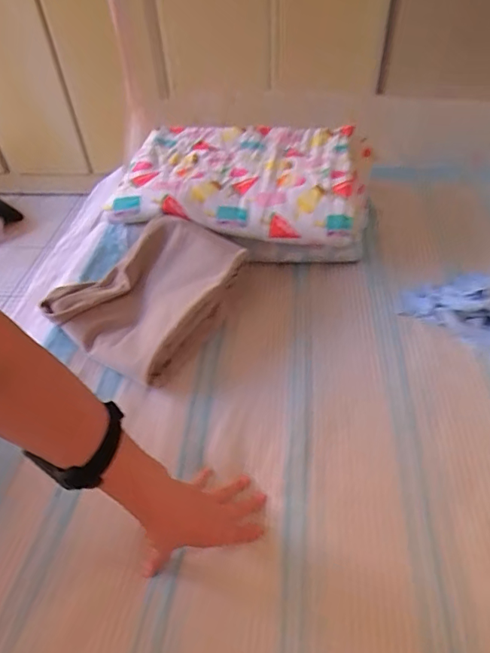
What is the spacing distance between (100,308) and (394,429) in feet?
1.715

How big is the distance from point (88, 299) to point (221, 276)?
236mm

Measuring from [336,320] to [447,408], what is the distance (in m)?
0.237

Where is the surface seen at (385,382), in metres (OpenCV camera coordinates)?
(0.223, 0.089, 0.692)

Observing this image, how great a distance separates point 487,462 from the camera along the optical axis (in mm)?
585

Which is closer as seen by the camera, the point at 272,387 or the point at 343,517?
the point at 343,517

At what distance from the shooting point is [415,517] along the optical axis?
54.0 centimetres

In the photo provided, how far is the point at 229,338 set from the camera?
78.5 cm

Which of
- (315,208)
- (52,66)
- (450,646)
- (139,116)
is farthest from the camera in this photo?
(52,66)

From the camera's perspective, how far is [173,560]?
52.5 centimetres

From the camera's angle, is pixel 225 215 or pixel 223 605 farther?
pixel 225 215

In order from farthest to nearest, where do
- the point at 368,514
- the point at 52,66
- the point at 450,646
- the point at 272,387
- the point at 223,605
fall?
the point at 52,66 > the point at 272,387 > the point at 368,514 > the point at 223,605 > the point at 450,646

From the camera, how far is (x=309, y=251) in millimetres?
857

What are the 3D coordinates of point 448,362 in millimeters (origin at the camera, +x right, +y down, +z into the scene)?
(332, 59, 710)

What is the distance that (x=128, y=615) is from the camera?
48.5cm

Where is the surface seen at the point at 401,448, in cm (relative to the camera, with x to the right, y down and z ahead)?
(21.9, 17.1, 61.1)

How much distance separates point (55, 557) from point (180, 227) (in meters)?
0.555

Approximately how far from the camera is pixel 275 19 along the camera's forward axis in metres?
1.399

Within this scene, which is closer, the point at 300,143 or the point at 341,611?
the point at 341,611

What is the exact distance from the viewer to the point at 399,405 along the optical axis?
663 mm

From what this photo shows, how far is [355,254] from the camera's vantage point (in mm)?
894

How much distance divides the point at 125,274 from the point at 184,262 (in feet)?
0.386

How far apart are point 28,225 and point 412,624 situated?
205.3 centimetres
